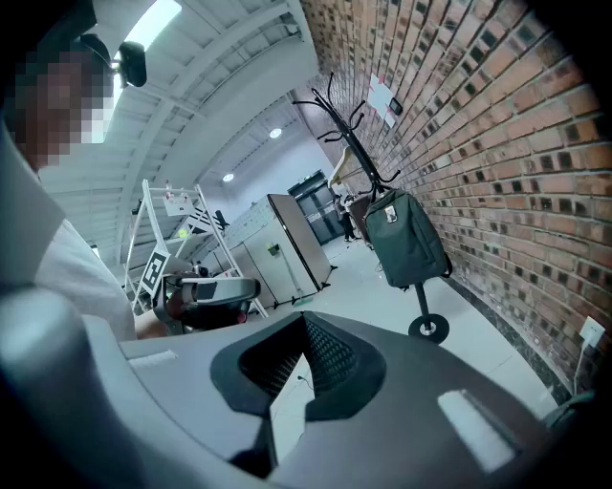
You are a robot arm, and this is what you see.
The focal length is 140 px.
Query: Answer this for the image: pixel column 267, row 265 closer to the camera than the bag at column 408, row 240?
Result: no
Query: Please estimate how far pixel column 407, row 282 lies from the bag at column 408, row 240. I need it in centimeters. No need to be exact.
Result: 22 centimeters
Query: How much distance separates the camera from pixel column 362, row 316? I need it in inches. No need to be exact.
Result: 52 inches
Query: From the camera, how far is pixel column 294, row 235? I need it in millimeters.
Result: 2321 millimeters
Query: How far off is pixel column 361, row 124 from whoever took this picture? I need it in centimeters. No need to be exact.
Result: 116 centimeters
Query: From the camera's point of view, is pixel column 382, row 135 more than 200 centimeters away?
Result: no
